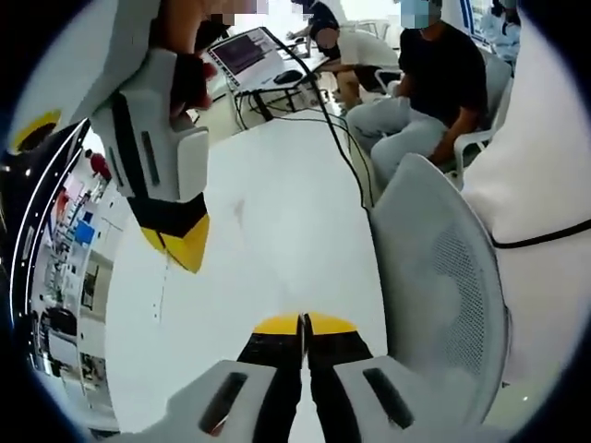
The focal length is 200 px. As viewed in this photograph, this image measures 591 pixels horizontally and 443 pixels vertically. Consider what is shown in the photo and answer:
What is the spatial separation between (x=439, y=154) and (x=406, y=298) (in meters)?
0.67

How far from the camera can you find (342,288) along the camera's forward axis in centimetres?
31.5

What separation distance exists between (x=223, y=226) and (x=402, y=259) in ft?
1.36

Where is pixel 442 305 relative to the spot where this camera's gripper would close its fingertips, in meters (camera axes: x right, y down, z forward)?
(0.186, 0.058, 0.061)

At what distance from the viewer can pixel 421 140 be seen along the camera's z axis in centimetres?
61.2

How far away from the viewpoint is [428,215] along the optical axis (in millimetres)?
221

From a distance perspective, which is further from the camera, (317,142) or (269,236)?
(317,142)

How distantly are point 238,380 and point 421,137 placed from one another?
0.84 metres

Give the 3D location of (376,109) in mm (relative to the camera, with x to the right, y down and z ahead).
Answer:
(356, -527, 762)

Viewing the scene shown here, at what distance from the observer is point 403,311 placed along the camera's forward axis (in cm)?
25.8

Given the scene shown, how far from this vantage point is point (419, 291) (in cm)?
23.1

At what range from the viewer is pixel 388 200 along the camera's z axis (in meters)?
0.31

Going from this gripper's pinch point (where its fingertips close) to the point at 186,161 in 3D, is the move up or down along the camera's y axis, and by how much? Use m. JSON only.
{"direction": "up", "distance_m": 0.074}

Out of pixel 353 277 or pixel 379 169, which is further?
pixel 379 169

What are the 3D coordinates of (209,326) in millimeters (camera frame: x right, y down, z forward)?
(-201, 230, 353)

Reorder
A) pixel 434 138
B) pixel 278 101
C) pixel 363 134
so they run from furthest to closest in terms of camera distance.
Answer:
pixel 278 101 → pixel 363 134 → pixel 434 138

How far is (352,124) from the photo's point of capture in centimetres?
80.9

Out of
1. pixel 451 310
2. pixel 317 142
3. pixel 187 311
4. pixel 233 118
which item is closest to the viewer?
pixel 451 310

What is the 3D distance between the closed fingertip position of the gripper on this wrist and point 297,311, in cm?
22.2

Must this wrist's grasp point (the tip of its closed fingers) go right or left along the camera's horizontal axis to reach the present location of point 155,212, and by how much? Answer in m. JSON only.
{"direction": "left", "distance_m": 0.074}

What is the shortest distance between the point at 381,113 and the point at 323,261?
77.6cm

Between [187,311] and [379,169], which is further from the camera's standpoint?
[379,169]

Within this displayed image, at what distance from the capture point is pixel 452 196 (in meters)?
0.18

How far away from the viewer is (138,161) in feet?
0.22

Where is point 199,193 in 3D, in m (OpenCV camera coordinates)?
(-0.048, -0.013, 0.082)

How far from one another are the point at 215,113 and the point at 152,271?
3720 mm

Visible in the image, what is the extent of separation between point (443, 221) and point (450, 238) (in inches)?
0.94
